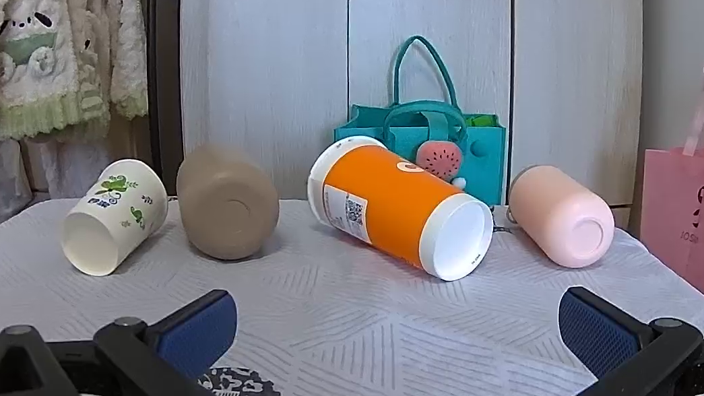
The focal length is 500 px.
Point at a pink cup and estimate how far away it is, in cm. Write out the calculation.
Position in the image: (566, 219)
Edge pixels: (535, 241), (587, 189)
Apparent size = √((587 - 535)² + (241 - 189)²) = 74 px
Actual size ≈ 5.6 cm
Distance from the camera = focal length × actual size / apparent size = 500 × 5.6 / 74 = 37.8 cm
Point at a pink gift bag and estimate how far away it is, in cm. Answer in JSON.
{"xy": [701, 213], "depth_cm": 78.7}
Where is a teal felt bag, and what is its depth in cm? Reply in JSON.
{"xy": [402, 128], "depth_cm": 84.0}
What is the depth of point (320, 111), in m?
1.016
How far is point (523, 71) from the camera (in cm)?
105.3
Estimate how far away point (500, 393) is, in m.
0.213
